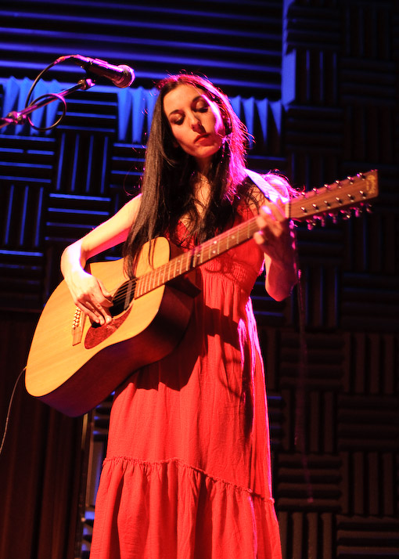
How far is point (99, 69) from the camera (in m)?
2.150
